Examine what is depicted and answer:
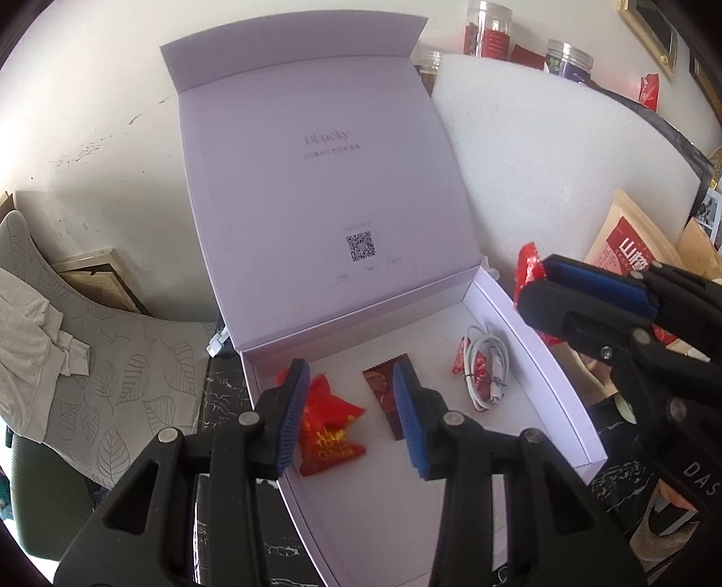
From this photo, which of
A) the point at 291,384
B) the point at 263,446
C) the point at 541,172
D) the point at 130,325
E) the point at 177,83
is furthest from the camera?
the point at 130,325

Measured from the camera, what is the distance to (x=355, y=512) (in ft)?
0.527

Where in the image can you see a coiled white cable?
[488,366]

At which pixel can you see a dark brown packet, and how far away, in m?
(384, 398), 0.210 m

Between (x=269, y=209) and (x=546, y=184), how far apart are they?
23.1 centimetres

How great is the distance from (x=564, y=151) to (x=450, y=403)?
0.241 meters

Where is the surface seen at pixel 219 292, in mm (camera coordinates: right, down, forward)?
(-93, 2, 179)

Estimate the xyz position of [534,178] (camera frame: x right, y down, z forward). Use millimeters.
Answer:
(160, -97, 190)

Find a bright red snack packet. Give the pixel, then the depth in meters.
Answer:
(332, 429), 0.174 meters

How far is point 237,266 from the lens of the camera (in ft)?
0.596

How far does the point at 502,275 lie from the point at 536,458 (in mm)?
248

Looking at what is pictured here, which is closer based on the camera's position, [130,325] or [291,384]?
[291,384]

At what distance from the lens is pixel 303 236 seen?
19.2 centimetres

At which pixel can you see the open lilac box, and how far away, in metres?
(537, 343), 0.190 metres

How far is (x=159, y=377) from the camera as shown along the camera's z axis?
0.500 metres

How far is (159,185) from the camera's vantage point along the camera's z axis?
39.3cm

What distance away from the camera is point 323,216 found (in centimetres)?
19.5

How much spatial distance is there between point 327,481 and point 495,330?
0.200 meters

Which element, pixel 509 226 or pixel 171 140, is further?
pixel 171 140

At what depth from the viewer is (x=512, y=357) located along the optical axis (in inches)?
8.77

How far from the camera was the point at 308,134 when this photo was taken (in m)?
0.187
